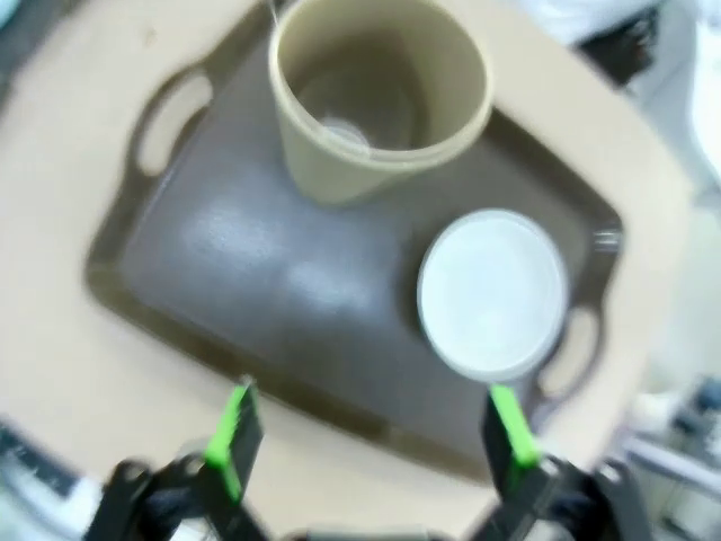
est. distance the white bowl at [492, 294] to the brown tumbler at [377, 96]: 183 mm.
additional distance point [664, 187] beyond the white bowl at [492, 294]: 58 mm.
point [35, 351] observed depth: 256 mm.
point [186, 428] to point [524, 107] dist: 397 mm.
point [178, 331] depth value: 270 mm.
point [186, 428] z distance from camera: 286 mm.
